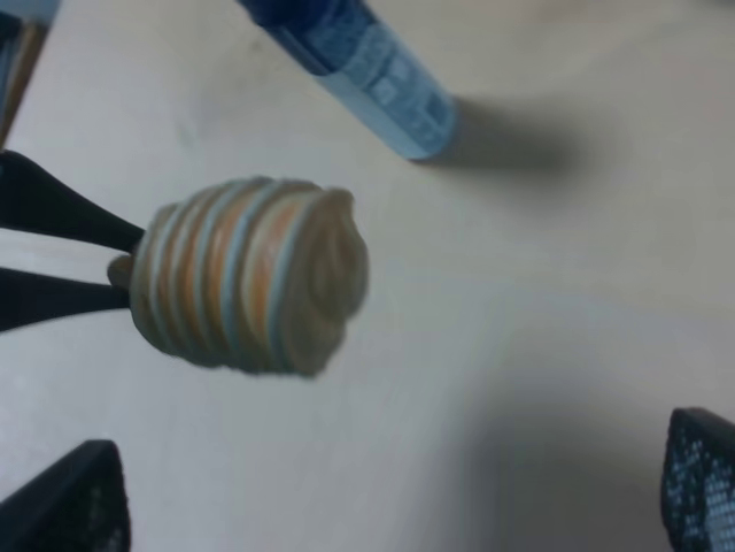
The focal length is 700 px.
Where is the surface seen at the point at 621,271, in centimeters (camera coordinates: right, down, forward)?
(12.9, -0.3, 36.0)

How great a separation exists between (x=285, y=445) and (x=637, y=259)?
0.233 metres

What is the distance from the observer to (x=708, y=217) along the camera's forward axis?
0.347m

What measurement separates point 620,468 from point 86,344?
41.2cm

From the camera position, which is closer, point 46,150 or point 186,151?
point 186,151

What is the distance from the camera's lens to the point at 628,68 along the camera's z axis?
1.325ft

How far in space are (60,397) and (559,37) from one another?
45.0 centimetres

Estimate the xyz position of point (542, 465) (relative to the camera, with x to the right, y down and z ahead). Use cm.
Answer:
(8.6, 9.3, 35.0)

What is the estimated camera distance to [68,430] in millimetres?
536

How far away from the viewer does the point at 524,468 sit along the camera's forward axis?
35.5cm

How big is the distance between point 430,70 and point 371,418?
9.35 inches

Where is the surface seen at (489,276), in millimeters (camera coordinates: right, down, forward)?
(68, 0, 399)

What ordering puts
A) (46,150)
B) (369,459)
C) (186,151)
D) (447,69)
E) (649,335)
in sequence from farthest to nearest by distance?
(46,150)
(186,151)
(447,69)
(369,459)
(649,335)

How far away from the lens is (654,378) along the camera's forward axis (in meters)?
0.334

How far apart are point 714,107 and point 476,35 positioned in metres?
0.167

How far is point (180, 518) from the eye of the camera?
0.461 metres

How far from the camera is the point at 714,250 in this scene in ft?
1.113

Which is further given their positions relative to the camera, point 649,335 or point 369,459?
point 369,459

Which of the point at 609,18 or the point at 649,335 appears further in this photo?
the point at 609,18

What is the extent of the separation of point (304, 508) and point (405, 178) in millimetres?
213

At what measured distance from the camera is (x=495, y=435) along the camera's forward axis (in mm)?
367

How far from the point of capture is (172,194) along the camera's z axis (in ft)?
1.846

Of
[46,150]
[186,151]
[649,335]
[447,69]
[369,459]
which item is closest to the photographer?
[649,335]
